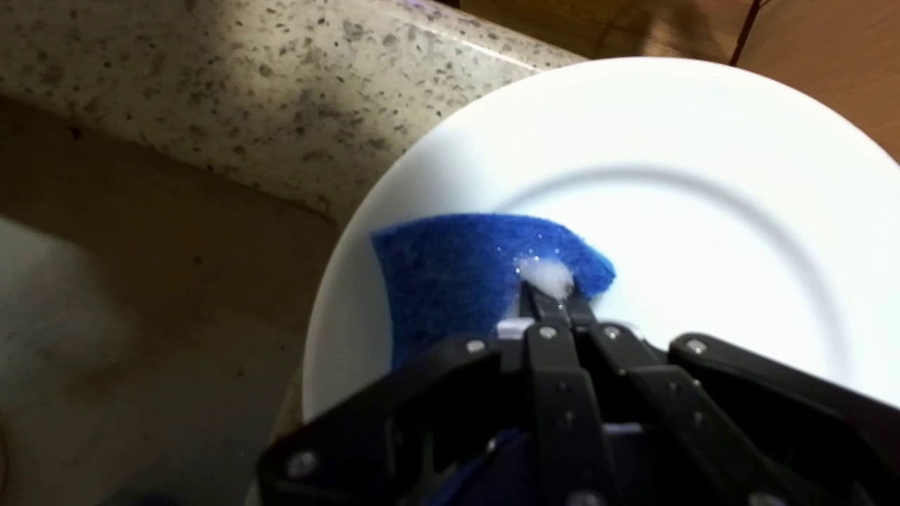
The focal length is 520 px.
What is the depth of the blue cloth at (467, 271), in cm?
17.3
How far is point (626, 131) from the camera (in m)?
0.168
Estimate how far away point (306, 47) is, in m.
0.186
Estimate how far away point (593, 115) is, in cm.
16.7
